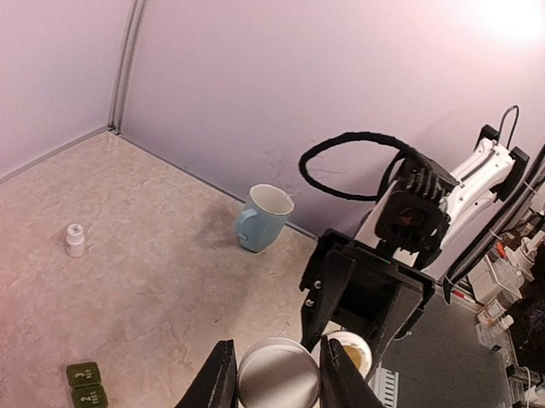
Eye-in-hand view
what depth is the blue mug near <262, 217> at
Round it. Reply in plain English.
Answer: Its depth is about 50 cm.
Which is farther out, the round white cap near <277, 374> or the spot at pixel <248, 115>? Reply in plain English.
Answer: The spot at pixel <248, 115> is deeper.
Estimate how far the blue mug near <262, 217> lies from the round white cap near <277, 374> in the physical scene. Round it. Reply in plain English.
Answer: Straight line: 42 cm.
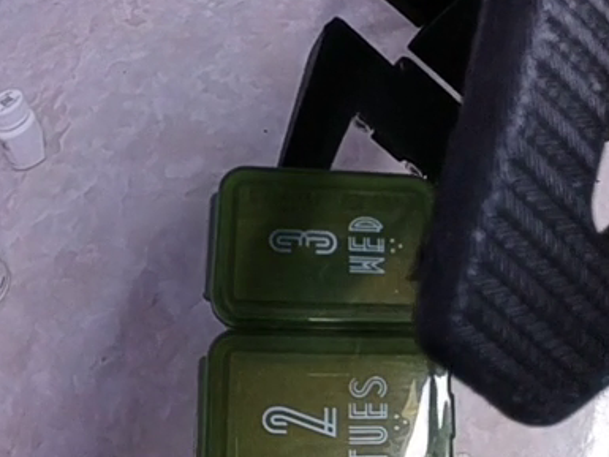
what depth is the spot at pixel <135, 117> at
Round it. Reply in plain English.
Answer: Its depth is about 37 cm.
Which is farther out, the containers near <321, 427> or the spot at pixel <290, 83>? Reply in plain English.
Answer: The spot at pixel <290, 83> is deeper.
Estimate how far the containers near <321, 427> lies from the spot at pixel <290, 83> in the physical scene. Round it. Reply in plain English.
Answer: Straight line: 32 cm.
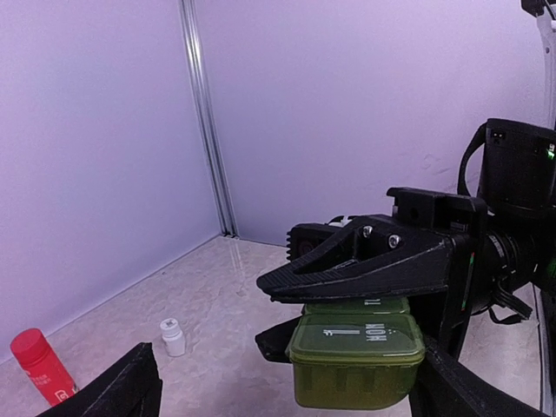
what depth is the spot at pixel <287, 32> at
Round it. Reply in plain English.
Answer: Its depth is about 56 cm.
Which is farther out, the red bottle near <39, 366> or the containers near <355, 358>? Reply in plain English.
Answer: The red bottle is deeper.
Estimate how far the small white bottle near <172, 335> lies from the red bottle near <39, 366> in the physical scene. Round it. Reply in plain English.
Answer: Straight line: 18 cm.
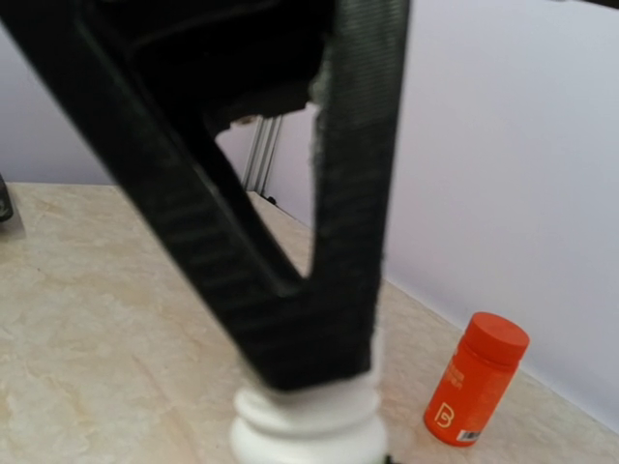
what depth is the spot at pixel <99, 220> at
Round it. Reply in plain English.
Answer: Its depth is about 61 cm.
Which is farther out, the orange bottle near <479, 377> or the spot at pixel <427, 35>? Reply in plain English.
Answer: The spot at pixel <427, 35> is deeper.
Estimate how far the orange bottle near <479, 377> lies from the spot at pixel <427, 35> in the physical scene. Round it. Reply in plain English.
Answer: Straight line: 52 cm.
